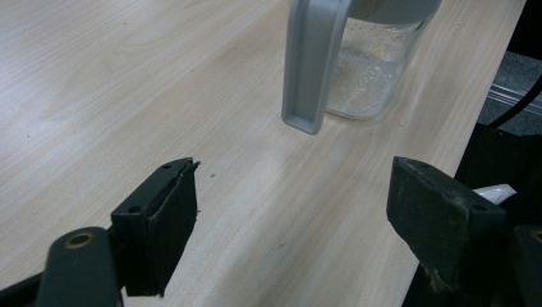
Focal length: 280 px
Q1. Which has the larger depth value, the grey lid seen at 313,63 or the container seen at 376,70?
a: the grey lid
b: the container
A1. b: the container

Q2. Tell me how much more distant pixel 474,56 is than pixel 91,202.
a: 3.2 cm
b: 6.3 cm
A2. b: 6.3 cm

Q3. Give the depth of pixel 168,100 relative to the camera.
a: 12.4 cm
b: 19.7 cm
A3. b: 19.7 cm

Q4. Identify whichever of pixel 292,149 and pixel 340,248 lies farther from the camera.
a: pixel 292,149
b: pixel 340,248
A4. a: pixel 292,149

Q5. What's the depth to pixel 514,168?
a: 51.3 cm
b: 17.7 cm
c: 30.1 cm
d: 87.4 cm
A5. c: 30.1 cm

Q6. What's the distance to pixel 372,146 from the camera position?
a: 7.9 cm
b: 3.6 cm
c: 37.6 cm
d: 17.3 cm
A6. d: 17.3 cm

